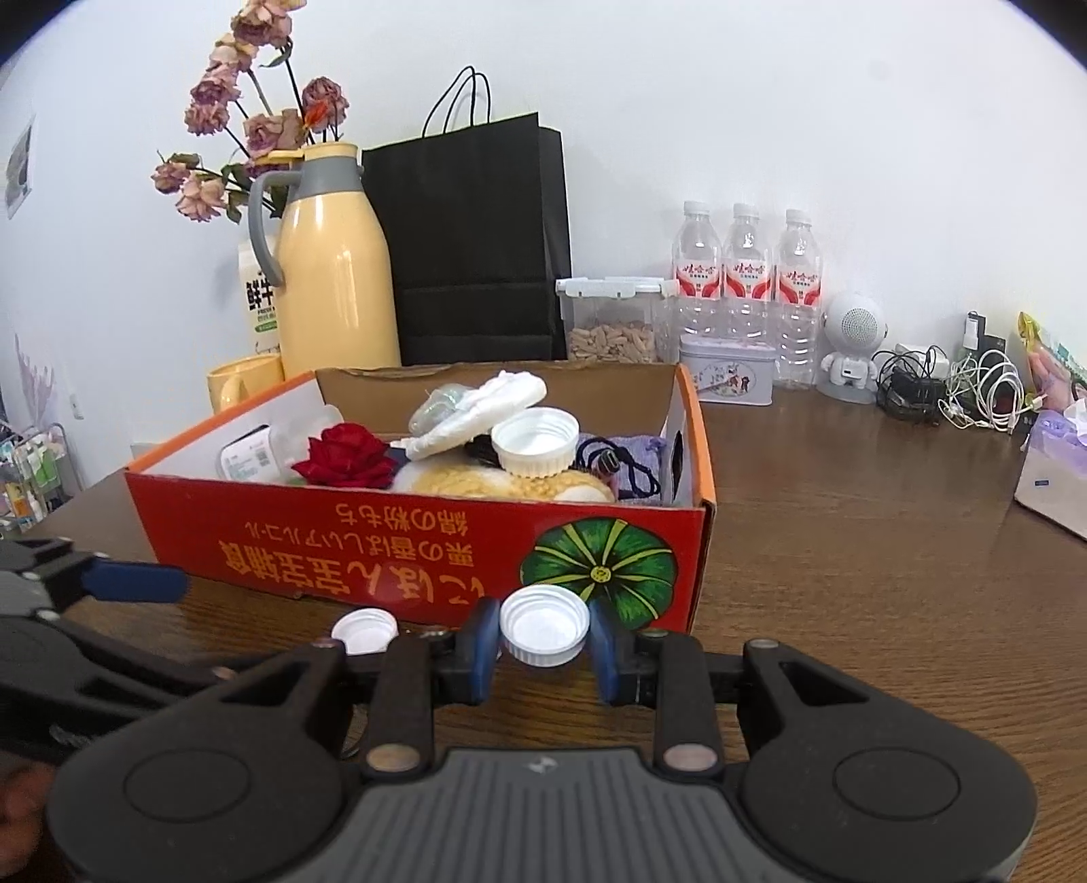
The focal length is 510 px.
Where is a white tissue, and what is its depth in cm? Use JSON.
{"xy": [507, 394], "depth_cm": 23.2}
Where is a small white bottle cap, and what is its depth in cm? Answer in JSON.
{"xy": [545, 621], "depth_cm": 12.8}
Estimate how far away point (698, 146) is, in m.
0.498
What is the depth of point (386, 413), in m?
0.427
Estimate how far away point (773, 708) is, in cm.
6.7
